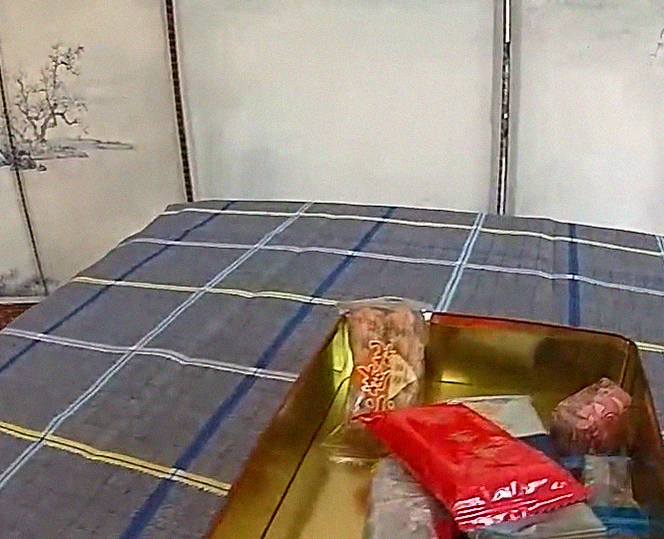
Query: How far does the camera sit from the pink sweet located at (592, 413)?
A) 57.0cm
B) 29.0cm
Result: B)
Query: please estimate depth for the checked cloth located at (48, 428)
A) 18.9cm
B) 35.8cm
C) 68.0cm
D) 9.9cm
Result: B)
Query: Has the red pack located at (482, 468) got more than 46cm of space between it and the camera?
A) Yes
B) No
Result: B)
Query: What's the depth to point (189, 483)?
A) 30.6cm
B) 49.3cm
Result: A)
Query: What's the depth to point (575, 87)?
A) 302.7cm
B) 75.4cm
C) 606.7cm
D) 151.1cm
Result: B)
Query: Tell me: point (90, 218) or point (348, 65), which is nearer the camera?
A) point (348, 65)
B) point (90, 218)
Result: A)
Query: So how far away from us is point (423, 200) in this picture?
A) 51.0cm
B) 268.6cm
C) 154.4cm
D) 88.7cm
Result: D)
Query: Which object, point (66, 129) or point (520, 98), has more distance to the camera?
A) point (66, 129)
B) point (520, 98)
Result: A)
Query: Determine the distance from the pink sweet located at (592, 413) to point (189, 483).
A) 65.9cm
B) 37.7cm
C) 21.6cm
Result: C)
